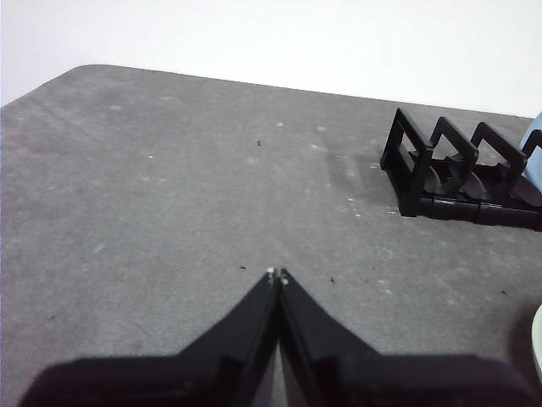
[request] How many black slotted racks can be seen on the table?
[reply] There is one black slotted rack.
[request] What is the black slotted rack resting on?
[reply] The grey tabletop
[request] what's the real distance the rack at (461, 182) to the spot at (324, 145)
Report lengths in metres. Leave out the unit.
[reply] 0.191
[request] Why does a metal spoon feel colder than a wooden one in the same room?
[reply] Metal conducts heat away from your hand faster than wood does.
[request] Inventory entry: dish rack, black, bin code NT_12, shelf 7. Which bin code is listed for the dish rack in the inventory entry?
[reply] The bin code listed is NT_12.
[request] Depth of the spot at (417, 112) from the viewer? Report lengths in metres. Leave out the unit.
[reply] 0.718
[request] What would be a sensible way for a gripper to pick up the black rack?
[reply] Grip one of its upright bars firmly and lift straight up
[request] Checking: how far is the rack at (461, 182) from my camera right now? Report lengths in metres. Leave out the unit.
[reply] 0.402
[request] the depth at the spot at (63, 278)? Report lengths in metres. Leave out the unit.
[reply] 0.280
